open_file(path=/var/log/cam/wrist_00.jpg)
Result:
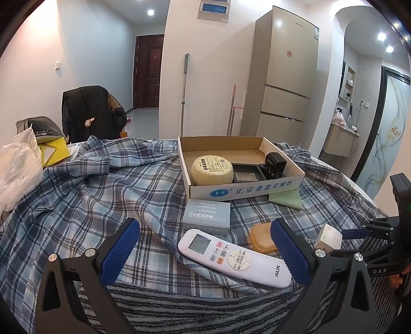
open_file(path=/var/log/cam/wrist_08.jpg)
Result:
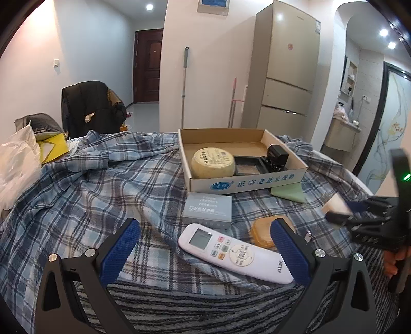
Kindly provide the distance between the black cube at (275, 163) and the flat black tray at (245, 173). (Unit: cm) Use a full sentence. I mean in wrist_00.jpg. From the black cube at (275, 163) to the flat black tray at (245, 173) it is 6.7 cm.
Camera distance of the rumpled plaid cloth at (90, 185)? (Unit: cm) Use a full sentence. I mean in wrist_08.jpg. The camera is separated from the rumpled plaid cloth at (90, 185) by 23.7 cm.
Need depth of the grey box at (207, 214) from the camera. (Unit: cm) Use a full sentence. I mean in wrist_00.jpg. Measured from the camera, the grey box at (207, 214) is 21.0 cm away.
